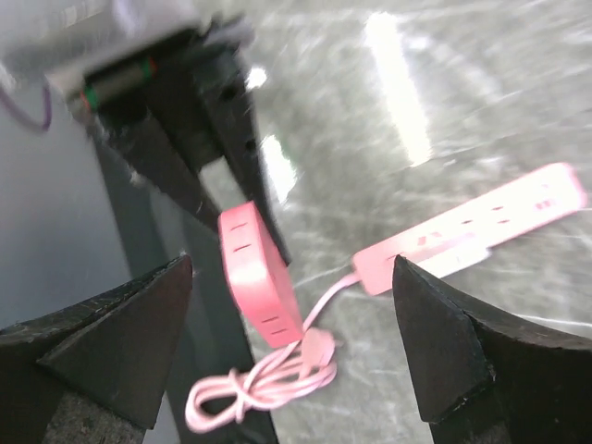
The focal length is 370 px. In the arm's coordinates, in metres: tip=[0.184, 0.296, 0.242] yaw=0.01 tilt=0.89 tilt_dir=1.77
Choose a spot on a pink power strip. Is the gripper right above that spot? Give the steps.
Pink power strip: pixel (549, 193)
Spot straight below the gripper: (349, 235)
Offset right in the picture ≈ 0.174 m
Offset up in the picture ≈ 0.040 m
Picture right, in the arm's axes = (cos(yaw), sin(yaw)) = (cos(0.01), sin(0.01)) = (1.000, 0.010)
Picture up, in the arm's axes = (-sin(yaw), cos(yaw)) = (-0.010, 1.000)
Move = offset right × picture right + offset up × picture up = 0.174 × (1.000, 0.010) + 0.040 × (-0.010, 1.000) = (0.174, 0.042) m
New position = tip + move = (0.184, 0.296) + (0.174, 0.042) = (0.358, 0.338) m
Distance to move = √(0.174² + 0.042²) = 0.179 m
Lined up (within 0.02 m)? 0.179 ≥ 0.02, so no
